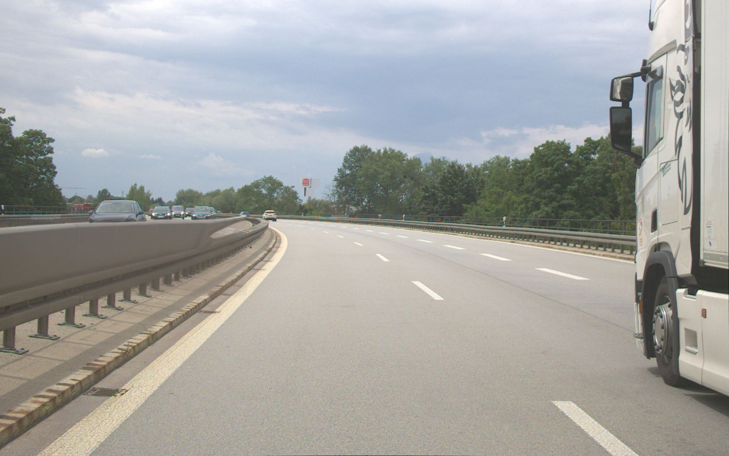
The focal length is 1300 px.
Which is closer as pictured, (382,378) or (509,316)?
(382,378)

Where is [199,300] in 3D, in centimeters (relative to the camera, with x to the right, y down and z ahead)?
(-251, 117, 2007)

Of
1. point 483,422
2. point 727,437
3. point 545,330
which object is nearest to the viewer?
point 727,437

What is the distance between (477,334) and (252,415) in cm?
675

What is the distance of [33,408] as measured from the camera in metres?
9.31

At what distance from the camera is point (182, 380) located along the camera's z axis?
38.2 feet

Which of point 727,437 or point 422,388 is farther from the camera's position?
point 422,388

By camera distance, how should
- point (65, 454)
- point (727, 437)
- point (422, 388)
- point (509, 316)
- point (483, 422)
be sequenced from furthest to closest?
point (509, 316) > point (422, 388) > point (483, 422) > point (727, 437) > point (65, 454)

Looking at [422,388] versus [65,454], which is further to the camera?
[422,388]

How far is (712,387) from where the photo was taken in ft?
33.5

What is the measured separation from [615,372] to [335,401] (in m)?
3.29

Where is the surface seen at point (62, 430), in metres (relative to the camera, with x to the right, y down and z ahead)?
(-2.08, 1.42, 9.01)

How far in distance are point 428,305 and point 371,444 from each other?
12.4m

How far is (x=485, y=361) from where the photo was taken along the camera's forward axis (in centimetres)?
1309

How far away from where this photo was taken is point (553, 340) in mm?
15362

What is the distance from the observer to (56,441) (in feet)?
28.0

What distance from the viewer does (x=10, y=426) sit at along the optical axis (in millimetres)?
8537

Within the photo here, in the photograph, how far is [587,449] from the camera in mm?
8412

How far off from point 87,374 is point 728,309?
17.3ft

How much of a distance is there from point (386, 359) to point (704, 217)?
428cm

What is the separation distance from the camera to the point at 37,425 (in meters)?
8.83

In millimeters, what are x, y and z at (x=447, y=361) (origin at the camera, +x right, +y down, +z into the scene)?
(857, 1383, 13116)

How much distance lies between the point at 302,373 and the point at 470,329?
4.92m
